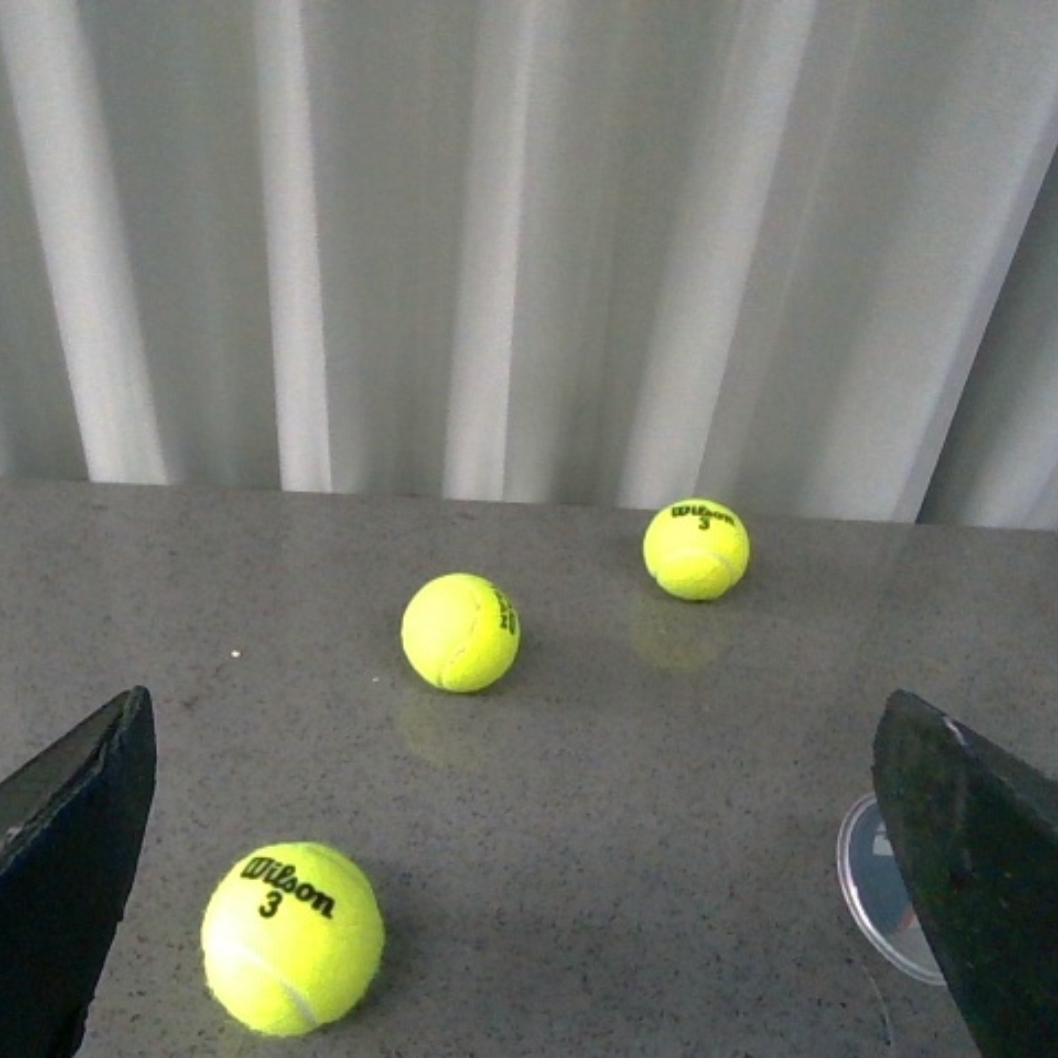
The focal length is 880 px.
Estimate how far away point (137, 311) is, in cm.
63.2
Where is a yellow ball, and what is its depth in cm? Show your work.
Location: (292, 924)
Edges: (201, 938), (382, 938)
Size in pixels = 382 - 201 = 181 px
Real size ≈ 6.7 cm
Depth = focal length * real size / size in pixels = 880 * 6.7 / 181 = 32.6 cm
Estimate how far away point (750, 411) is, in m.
0.672
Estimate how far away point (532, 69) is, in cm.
53.9
